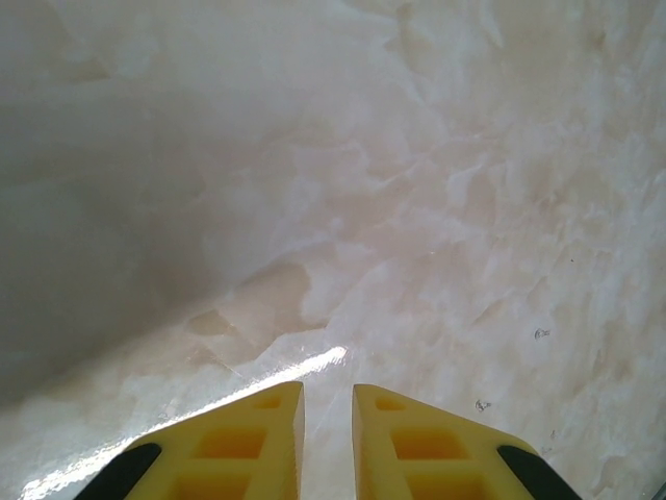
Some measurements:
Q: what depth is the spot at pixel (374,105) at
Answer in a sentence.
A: I'd estimate 13.9 centimetres.
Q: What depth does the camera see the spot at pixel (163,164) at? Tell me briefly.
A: 10.6 centimetres from the camera.
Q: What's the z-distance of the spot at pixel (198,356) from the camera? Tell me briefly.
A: About 11.8 centimetres from the camera.
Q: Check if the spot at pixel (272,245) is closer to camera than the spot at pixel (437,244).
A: yes
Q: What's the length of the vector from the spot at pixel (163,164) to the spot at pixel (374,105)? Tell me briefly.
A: Looks like 7.2 centimetres.
